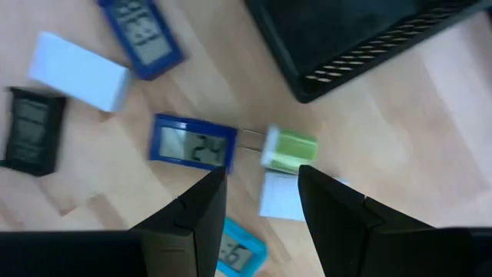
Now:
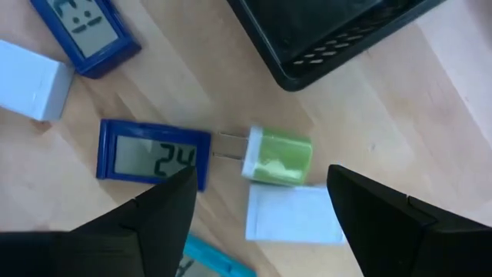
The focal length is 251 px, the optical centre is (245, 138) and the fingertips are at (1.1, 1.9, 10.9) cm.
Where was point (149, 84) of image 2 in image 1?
[190, 86]
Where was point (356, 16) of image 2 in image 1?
[362, 41]
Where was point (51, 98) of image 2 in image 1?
[117, 95]
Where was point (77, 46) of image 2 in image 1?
[138, 55]
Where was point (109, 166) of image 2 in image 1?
[156, 151]
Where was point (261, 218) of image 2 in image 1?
[274, 199]
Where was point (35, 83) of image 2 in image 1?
[106, 83]
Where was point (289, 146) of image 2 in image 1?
[299, 144]
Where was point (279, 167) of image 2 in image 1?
[290, 159]
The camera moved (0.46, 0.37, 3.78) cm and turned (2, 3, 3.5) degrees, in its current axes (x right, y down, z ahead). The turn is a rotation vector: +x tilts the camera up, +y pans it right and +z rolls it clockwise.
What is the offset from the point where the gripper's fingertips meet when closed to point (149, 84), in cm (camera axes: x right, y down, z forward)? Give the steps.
Same point in image 1: (190, 86)
Lens distortion: small
Without the rotation = (190, 86) rotated by (-2, -3, -3.5) degrees = (174, 98)
Parallax in x = 174 - 149 = 25 px
Pixels from centre = 174 - 245 = -71 px
Depth = (focal length · move right - pixels from centre · move ahead) / parallax = (251 · 0.46 - (-71) · 3.78) / 25 = (115.46 - (-268.38)) / 25 = 383.84 / 25 = 15.4 cm
Right of the camera = (x - centre x) · depth / focal length = (149 - 245) · 15.4 / 251 = -5.9 cm
Down from the camera = (y - centre y) · depth / focal length = (84 - 138) · 15.4 / 251 = -3.3 cm
From the fingertips = (right, down, depth) - fingertips = (-5.9, -3.3, 15.4) - (1.1, 1.9, 10.9) = (-7.0, -5.2, 4.5) cm
Between the fingers? no
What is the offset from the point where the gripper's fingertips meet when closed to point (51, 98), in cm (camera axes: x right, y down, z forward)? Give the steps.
Same point in image 1: (117, 95)
Lens distortion: small
Without the rotation = (117, 95) rotated by (-2, -3, -3.5) degrees = (98, 111)
Parallax in x = 98 - 51 = 47 px
Pixels from centre = 98 - 245 = -147 px
Depth = (focal length · move right - pixels from centre · move ahead) / parallax = (251 · 0.46 - (-147) · 3.78) / 47 = (115.46 - (-555.66)) / 47 = 671.12 / 47 = 14.3 cm
Right of the camera = (x - centre x) · depth / focal length = (51 - 245) · 14.3 / 251 = -11.1 cm
Down from the camera = (y - centre y) · depth / focal length = (98 - 138) · 14.3 / 251 = -2.3 cm
From the fingertips = (right, down, depth) - fingertips = (-11.1, -2.3, 14.3) - (1.1, 1.9, 10.9) = (-12.2, -4.2, 3.4) cm
Between the fingers? no
